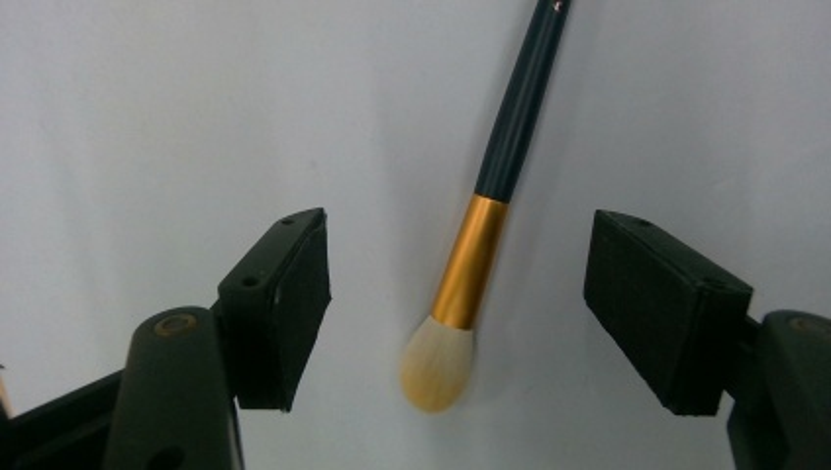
Seen from the camera, the makeup brush at (438,361) lies at a depth of 0.15 meters.
The real-world length of the gold ferrule at (463,286) comes to approximately 0.05 meters.
The gold ferrule at (463,286) is at a depth of 0.15 meters.
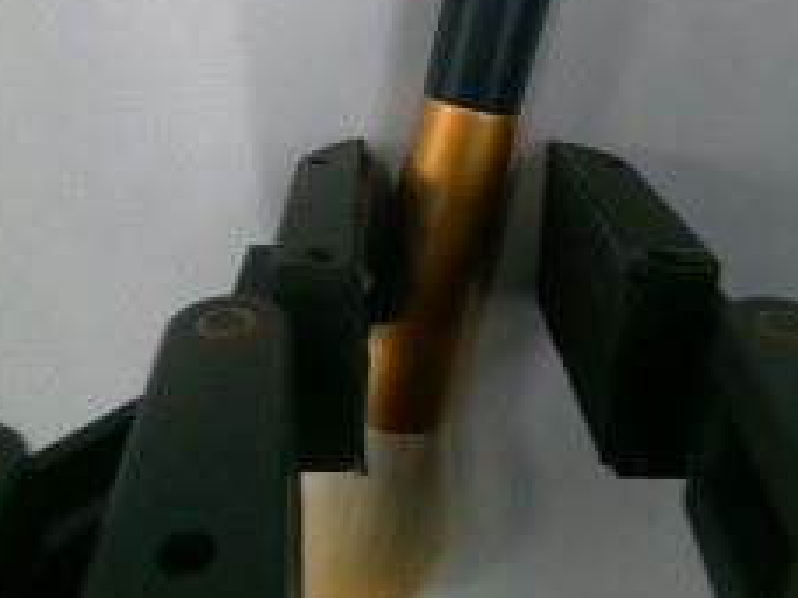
Seen from the camera, the gold ferrule at (456,166) lies at a depth of 0.09 meters.
The makeup brush at (379,512) is at a depth of 0.10 meters.
